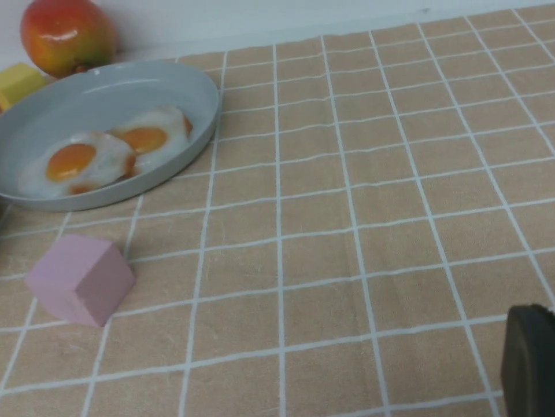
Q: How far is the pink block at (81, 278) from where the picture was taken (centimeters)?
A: Estimated at 27.0 cm.
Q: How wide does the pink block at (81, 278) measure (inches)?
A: Looks like 1.9 in.
